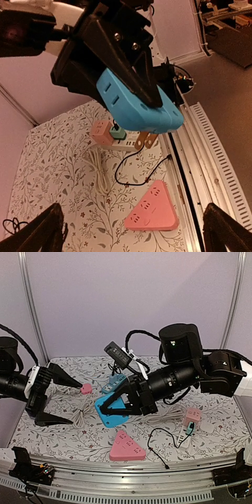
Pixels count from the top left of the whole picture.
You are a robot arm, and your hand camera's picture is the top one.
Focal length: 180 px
**How much reach is still needed along the approach axis to get level with the adapter at column 140, row 107? Reply in plain English.**
In the pointing direction, the distance still to close between the jaws and the adapter at column 140, row 107 is 3.8 cm.

**How far apart sideways are the gripper tips and the adapter at column 140, row 107, and in what direction? Reply in plain English.**
Measured sideways from the fingers, the position of the adapter at column 140, row 107 is 0.4 cm right.

**up or down in the picture so the gripper points at the adapter at column 140, row 107
Reply in plain English.**
In the camera picture, the jaws need to travel toward the adapter at column 140, row 107 by going up.

